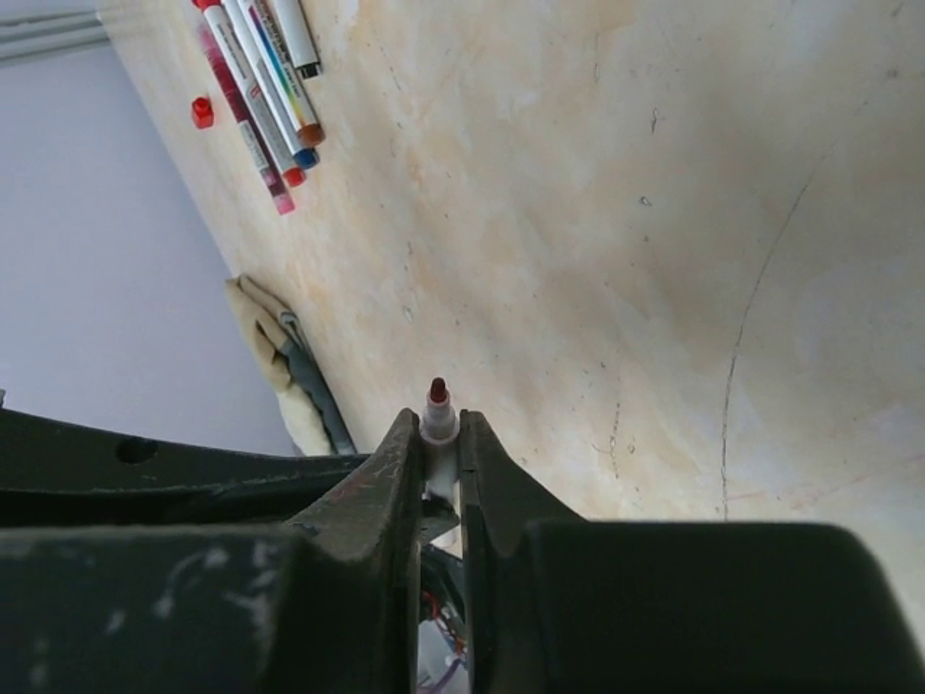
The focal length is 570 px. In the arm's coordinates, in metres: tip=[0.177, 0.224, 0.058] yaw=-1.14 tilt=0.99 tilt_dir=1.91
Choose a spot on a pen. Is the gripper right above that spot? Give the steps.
Pen: at (268, 42)
Where the gripper would land: (586, 355)
Offset right in the picture ≈ -0.199 m
Offset up in the picture ≈ 0.036 m
Picture right, in the arm's axes = (cos(yaw), sin(yaw)) = (cos(-1.14), sin(-1.14)) = (0.418, -0.909)
Picture up, in the arm's axes = (-sin(yaw), cos(yaw)) = (0.909, 0.418)
Move = offset right * picture right + offset up * picture up = -0.199 * (0.418, -0.909) + 0.036 * (0.909, 0.418) = (-0.050, 0.196) m
New position = tip + move = (0.177, 0.224) + (-0.050, 0.196) = (0.127, 0.420) m
Distance to move = sqrt((-0.050)^2 + 0.196^2) = 0.202 m
Lined up (within 0.02 m)? 0.202 >= 0.02, so no
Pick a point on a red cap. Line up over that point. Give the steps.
Red cap: at (204, 116)
Where the gripper would land: (586, 355)
Offset right in the picture ≈ -0.381 m
Offset up in the picture ≈ -0.061 m, after correcting for the viewing angle (in raw pixels, the point is above the landing spot)
Picture right, in the arm's axes = (cos(yaw), sin(yaw)) = (cos(-1.14), sin(-1.14)) = (0.418, -0.909)
Picture up, in the arm's axes = (-sin(yaw), cos(yaw)) = (0.909, 0.418)
Move = offset right * picture right + offset up * picture up = -0.381 * (0.418, -0.909) + (-0.061) * (0.909, 0.418) = (-0.215, 0.321) m
New position = tip + move = (0.177, 0.224) + (-0.215, 0.321) = (-0.038, 0.545) m
Distance to move = sqrt((-0.215)^2 + 0.321^2) = 0.386 m
Lined up before the move (within 0.02 m)? 0.386 >= 0.02, so no
